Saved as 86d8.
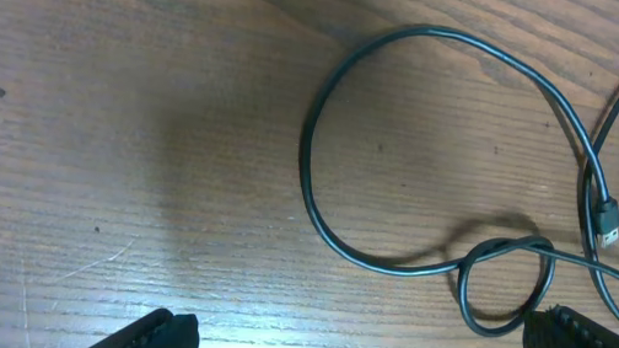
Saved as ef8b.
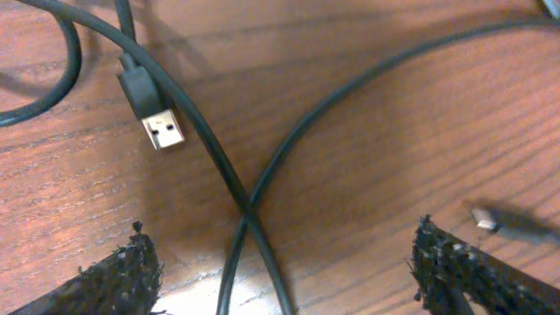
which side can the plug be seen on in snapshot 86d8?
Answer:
Right.
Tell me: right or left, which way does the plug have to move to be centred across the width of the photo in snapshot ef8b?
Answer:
Right.
